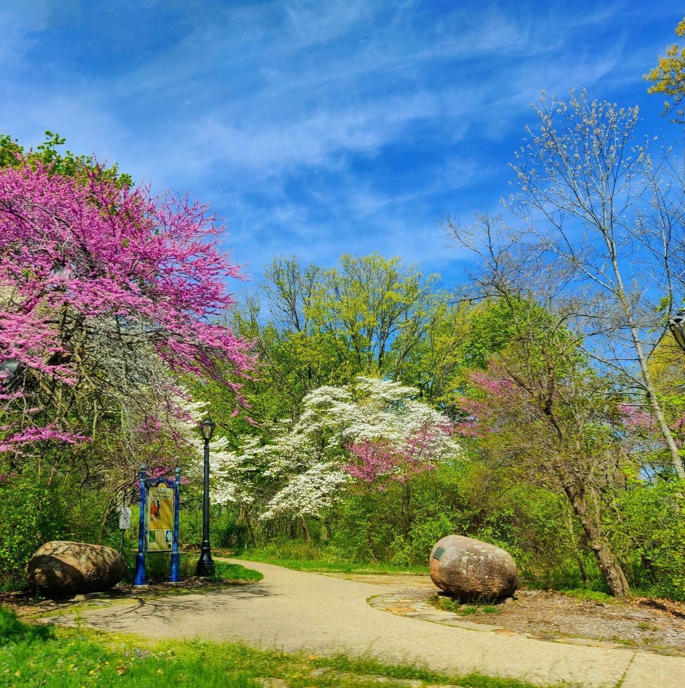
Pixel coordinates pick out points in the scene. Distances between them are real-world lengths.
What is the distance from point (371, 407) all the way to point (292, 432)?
15.8 feet

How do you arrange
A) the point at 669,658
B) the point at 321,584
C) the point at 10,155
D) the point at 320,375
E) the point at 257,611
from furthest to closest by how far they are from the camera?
the point at 320,375, the point at 10,155, the point at 321,584, the point at 257,611, the point at 669,658

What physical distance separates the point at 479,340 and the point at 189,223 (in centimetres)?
2045

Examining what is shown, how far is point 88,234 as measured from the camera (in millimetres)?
9797

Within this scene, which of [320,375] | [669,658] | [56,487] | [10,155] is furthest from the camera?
[320,375]

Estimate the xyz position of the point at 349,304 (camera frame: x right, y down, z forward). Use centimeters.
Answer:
(42, -234, 3203)

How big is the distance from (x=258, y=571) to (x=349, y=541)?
4086 millimetres

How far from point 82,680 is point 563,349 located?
9.32 m

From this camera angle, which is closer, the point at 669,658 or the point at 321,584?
the point at 669,658

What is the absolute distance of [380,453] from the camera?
1875 centimetres

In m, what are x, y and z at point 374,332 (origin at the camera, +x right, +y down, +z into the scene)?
(1.96, -0.70, 32.78)

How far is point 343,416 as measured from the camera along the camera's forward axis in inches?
898

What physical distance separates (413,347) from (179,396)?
22.8m

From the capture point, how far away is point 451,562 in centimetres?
938

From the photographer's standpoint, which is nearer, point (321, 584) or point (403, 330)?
point (321, 584)

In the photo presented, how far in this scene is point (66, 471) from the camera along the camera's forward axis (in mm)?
13414

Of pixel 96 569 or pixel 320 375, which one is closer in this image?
pixel 96 569

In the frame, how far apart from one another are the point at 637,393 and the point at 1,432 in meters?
12.1

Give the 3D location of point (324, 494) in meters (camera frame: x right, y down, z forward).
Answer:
(-0.74, 6.26, 22.58)

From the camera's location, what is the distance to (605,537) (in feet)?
31.3

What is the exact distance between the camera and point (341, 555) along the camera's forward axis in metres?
19.0

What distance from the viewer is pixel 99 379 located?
10.6 metres

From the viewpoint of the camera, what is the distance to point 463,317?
3350cm
